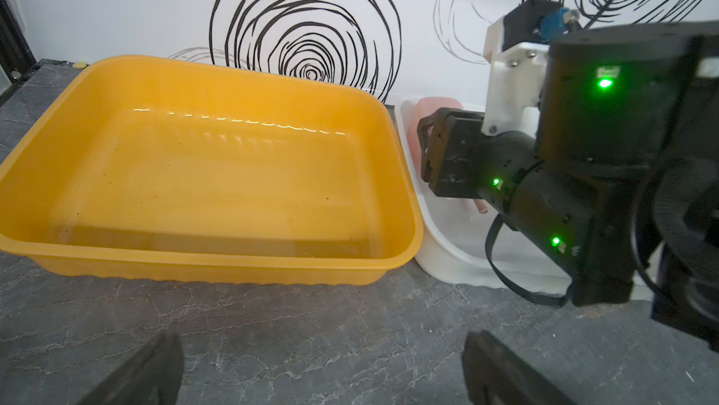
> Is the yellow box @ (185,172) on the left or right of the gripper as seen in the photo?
Hmm, left.
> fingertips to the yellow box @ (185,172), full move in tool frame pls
Move 15.5 centimetres to the left, 7.1 centimetres down and 25.0 centimetres forward.
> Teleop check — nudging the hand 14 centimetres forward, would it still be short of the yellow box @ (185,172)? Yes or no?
Yes.
